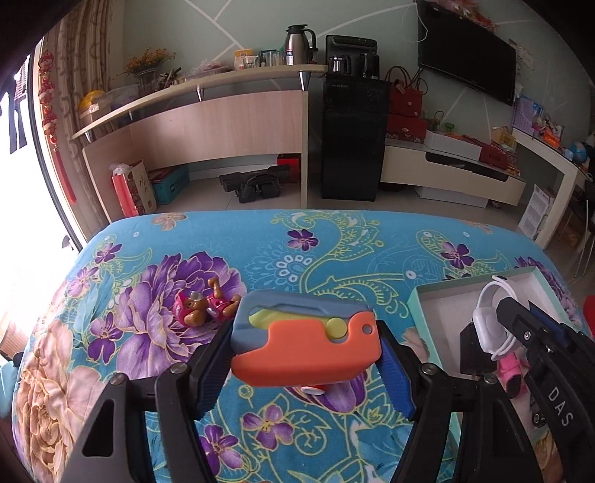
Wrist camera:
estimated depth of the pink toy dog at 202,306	22.1 cm
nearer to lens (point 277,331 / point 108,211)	point 277,331
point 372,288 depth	26.7 cm
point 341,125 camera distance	98.1 cm
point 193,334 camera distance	22.4 cm
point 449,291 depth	24.3 cm
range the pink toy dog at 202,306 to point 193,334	3.8 cm
